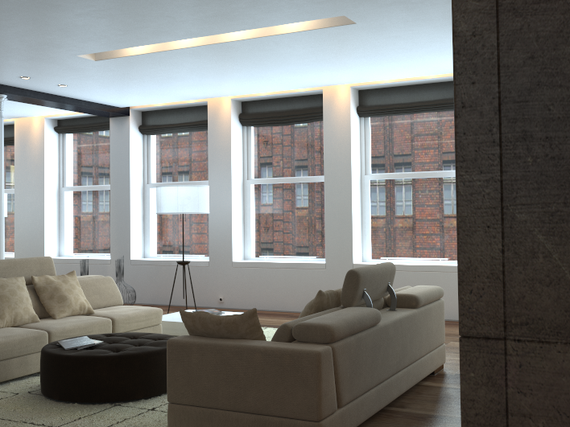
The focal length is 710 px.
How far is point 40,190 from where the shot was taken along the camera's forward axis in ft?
39.0

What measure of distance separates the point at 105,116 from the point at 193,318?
7.42 metres

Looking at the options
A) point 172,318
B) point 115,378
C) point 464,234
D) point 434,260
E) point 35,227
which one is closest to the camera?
point 464,234

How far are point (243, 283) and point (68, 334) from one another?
4056mm

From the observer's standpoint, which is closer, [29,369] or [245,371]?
[245,371]

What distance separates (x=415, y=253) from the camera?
9.28 metres

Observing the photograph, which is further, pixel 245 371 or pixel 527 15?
pixel 245 371

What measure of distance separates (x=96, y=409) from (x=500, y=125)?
4001mm

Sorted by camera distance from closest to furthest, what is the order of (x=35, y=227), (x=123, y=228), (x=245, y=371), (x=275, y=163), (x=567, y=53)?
(x=567, y=53)
(x=245, y=371)
(x=275, y=163)
(x=123, y=228)
(x=35, y=227)

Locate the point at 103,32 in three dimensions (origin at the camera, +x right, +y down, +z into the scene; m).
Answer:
(-1.65, -1.65, 6.46)

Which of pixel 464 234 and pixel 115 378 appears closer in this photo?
pixel 464 234

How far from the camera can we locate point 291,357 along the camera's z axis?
3.87m

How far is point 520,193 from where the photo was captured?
5.13ft

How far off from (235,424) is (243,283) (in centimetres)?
607

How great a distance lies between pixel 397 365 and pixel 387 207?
4.70 m

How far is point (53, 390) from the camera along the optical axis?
5091 millimetres

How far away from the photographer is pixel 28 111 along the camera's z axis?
438 inches

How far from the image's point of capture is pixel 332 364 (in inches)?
156

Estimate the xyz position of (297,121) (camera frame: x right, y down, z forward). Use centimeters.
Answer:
(18, -129, 998)

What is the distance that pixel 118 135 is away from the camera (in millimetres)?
11122

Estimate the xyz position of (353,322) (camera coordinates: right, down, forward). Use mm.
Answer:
(408, 648, 4248)

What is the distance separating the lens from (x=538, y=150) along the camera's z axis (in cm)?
154

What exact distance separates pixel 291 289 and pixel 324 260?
0.62m
